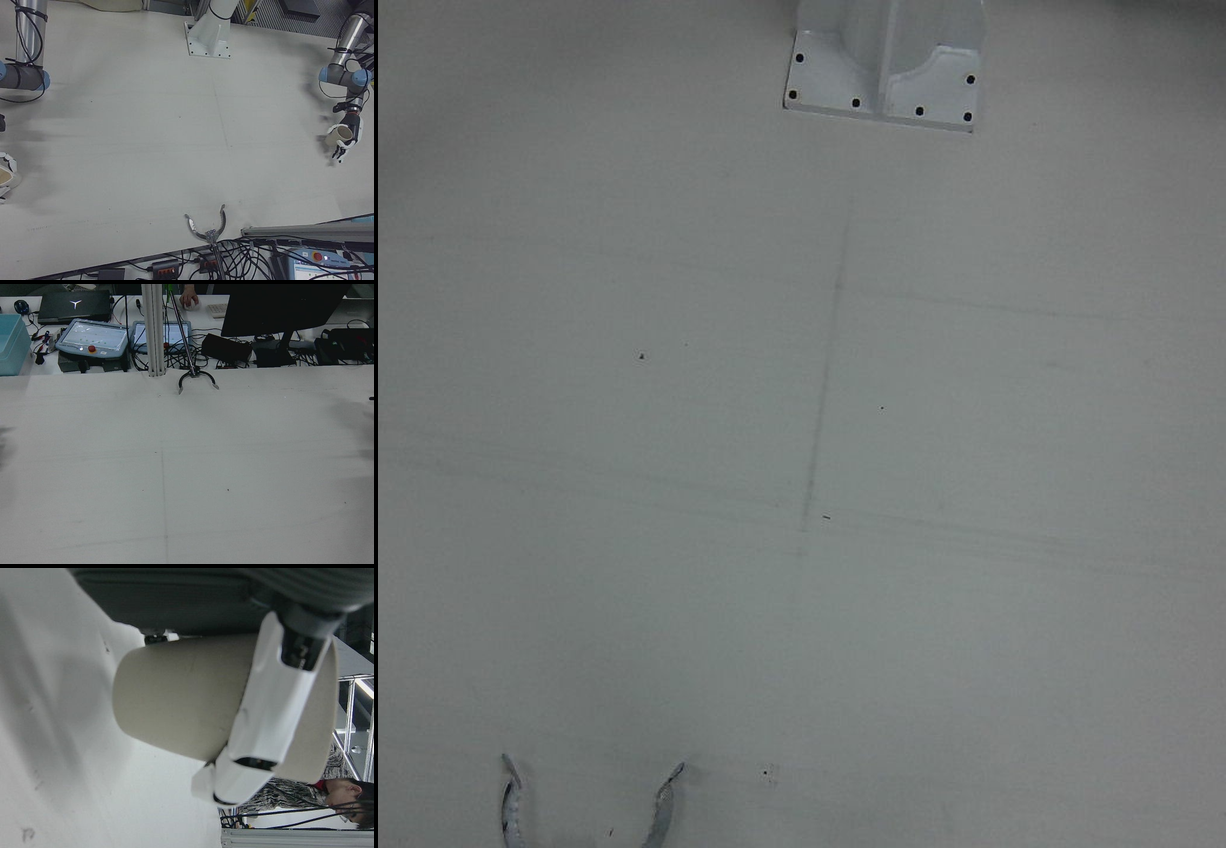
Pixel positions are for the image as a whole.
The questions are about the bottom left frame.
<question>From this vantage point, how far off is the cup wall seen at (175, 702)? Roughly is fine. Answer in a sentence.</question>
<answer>From the lens, the cup wall seen at (175, 702) is about 11 cm away.</answer>
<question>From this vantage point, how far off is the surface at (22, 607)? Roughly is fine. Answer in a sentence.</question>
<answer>From the lens, the surface at (22, 607) is about 15 cm away.</answer>
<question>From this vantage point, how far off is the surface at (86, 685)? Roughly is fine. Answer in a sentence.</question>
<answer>From the lens, the surface at (86, 685) is about 20 cm away.</answer>
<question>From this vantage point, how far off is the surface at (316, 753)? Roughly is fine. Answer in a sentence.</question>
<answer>From the lens, the surface at (316, 753) is about 10 cm away.</answer>
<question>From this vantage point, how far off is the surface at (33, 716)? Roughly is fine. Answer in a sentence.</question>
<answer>From the lens, the surface at (33, 716) is about 15 cm away.</answer>
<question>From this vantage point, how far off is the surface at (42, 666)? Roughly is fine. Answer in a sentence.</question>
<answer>From the lens, the surface at (42, 666) is about 16 cm away.</answer>
